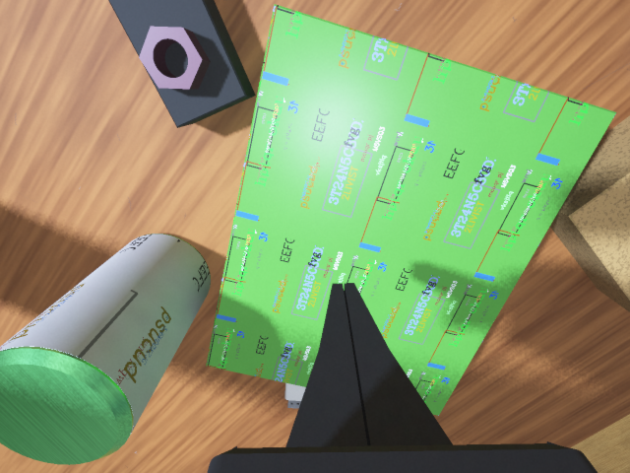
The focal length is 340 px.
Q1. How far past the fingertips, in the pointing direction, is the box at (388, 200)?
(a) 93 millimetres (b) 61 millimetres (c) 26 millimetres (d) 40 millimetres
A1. (b)

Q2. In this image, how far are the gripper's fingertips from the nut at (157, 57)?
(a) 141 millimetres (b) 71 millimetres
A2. (a)

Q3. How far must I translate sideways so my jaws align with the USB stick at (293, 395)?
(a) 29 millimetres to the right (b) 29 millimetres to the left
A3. (b)

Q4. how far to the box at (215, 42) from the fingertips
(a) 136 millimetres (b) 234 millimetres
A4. (a)

